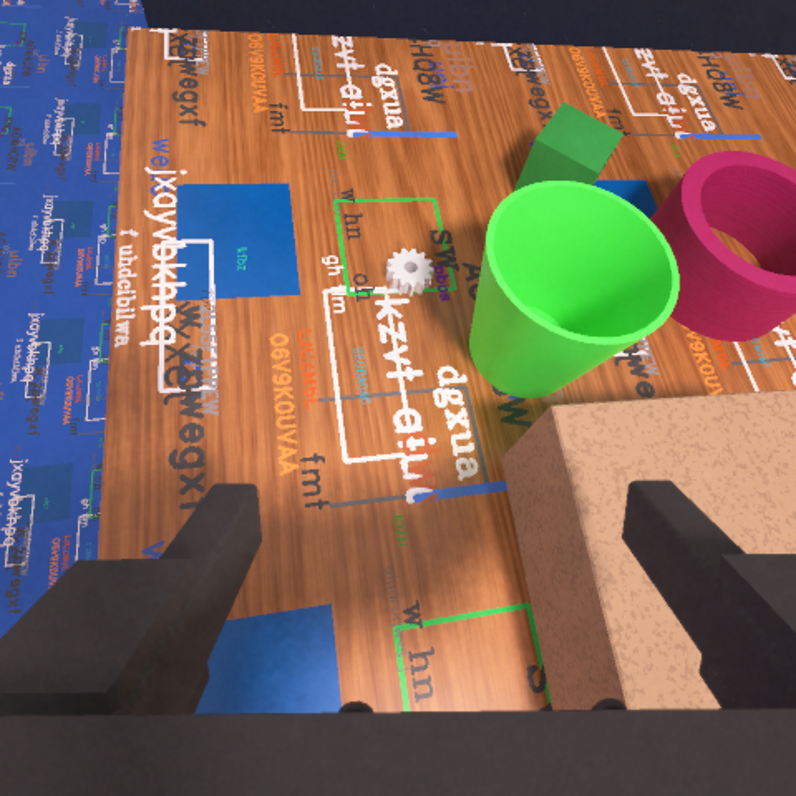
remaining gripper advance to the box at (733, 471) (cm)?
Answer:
The box at (733, 471) is 5.1 cm ahead.
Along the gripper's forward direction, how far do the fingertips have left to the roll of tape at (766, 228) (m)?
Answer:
About 0.212 m along the axis.
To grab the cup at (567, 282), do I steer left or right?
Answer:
I'd say right.
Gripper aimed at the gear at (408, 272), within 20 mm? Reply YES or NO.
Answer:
NO
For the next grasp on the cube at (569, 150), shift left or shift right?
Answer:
Right, judging by the image.
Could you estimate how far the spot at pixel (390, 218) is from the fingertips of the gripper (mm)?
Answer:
Close to 215 mm.
